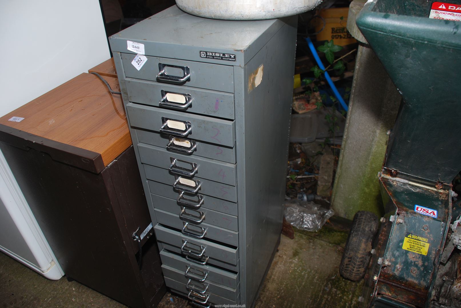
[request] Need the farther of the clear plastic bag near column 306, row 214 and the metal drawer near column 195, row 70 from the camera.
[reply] clear plastic bag
